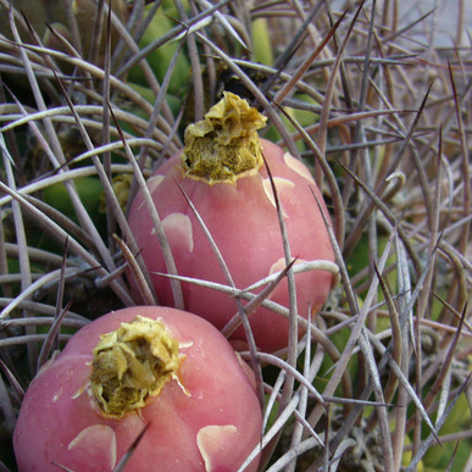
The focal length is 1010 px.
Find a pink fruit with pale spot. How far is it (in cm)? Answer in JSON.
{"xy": [236, 223], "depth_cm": 9.8}
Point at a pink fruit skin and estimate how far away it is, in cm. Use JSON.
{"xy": [160, 421], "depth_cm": 8.7}
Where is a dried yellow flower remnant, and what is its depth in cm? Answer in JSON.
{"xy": [133, 365], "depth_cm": 8.5}
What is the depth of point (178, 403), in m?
0.088
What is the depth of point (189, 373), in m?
0.089
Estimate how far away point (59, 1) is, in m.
0.121
